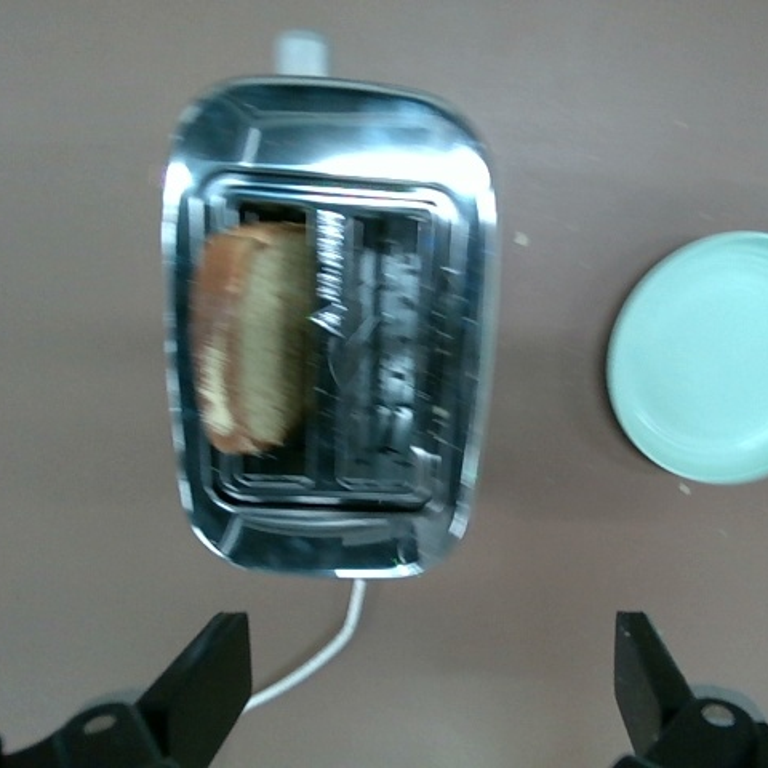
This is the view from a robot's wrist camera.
Input: Is the gap between the fingertips and the slice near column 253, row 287 smaller than 0.2 metres?
A) Yes
B) No
Output: A)
Input: Are my finger tips less than 0.7 metres off from the mint-green plate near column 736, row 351?
A) No
B) Yes
Output: B)
